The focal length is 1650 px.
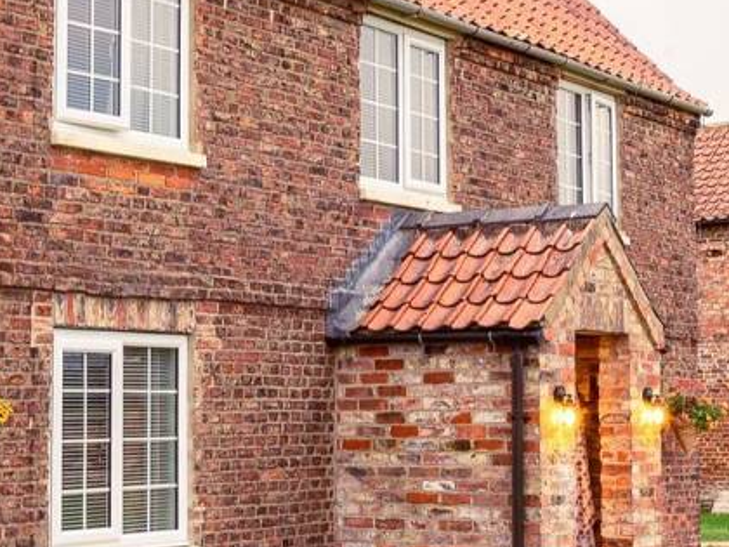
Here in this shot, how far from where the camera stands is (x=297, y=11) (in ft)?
41.6

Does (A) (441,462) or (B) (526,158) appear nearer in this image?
(A) (441,462)

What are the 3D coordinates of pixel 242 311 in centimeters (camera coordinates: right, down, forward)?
(-89, 28, 1199)

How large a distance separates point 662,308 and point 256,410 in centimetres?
784

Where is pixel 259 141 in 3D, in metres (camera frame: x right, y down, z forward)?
(-0.78, -0.98, 12.23)

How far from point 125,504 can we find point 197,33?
333 centimetres

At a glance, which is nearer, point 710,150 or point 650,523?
point 650,523

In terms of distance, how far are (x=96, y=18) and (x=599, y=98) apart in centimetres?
760

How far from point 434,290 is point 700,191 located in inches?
708

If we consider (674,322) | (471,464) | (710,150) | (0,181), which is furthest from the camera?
(710,150)

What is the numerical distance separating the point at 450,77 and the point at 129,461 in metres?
5.17

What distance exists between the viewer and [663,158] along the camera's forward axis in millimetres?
18687

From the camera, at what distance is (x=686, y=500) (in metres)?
18.3

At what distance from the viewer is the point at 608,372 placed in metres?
13.3

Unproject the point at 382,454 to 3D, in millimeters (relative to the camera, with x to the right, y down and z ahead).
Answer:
(137, 1363, 12428)

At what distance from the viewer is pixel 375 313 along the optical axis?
41.5 feet

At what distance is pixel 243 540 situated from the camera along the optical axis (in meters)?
11.9

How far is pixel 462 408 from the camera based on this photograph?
1197 cm

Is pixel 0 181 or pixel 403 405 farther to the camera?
pixel 403 405

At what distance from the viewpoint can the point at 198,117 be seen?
11.6 metres

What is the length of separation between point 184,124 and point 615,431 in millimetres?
4372

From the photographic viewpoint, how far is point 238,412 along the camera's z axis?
39.1ft

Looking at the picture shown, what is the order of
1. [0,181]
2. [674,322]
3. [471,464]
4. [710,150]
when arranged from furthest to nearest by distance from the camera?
[710,150], [674,322], [471,464], [0,181]
